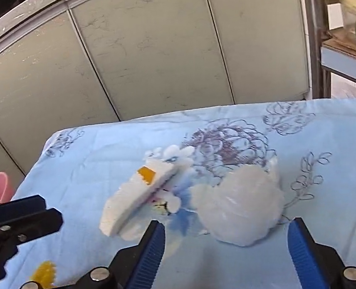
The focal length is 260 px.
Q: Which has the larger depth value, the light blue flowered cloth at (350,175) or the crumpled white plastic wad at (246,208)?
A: The light blue flowered cloth
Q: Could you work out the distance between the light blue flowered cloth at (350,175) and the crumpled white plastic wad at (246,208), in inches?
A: 4.2 in
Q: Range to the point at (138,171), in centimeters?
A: 26.6 cm
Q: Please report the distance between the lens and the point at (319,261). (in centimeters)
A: 7.3 cm
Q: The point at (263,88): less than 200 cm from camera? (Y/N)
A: Y
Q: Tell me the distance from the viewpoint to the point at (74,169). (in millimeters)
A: 349 mm
